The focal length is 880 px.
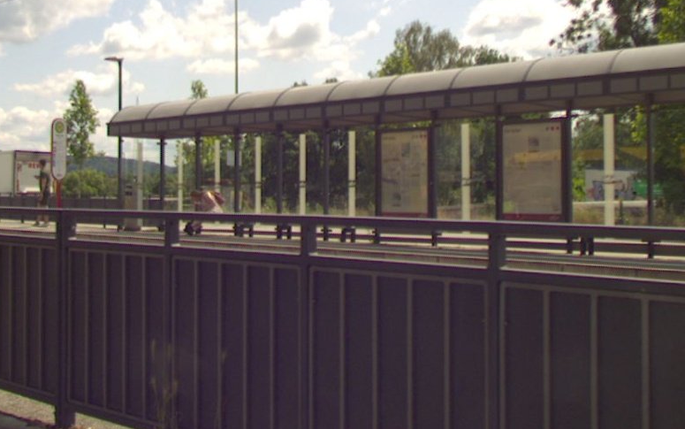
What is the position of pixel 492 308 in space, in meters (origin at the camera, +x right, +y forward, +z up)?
(1.97, 12.04, -1.20)

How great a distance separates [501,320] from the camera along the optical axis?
1047cm

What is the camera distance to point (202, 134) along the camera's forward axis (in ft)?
65.7

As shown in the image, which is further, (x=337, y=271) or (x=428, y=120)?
(x=428, y=120)

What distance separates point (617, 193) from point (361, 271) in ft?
14.8

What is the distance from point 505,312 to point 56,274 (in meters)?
8.79

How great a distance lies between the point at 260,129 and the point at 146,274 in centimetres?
552

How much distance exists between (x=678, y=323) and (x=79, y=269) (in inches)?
451

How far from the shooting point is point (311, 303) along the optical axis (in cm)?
1189

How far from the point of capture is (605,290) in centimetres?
1214

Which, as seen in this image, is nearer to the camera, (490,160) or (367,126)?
(490,160)

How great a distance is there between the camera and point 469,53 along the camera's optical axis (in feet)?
234

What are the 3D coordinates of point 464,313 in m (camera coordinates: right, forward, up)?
(1.43, 10.75, -1.14)

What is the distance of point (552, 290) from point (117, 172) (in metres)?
12.4

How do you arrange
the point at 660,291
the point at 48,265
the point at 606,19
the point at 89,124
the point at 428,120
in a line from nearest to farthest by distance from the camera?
the point at 660,291, the point at 48,265, the point at 428,120, the point at 606,19, the point at 89,124

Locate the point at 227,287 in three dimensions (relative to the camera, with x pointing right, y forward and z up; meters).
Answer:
(-1.75, 13.25, -1.06)

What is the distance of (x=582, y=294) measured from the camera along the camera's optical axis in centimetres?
1230

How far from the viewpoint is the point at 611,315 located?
36.5 feet

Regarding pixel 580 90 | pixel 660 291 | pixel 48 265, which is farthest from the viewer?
pixel 48 265

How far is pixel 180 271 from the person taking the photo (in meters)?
16.3

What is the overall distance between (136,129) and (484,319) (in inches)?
484

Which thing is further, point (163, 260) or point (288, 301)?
point (163, 260)

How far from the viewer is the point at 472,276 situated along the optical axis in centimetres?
1335
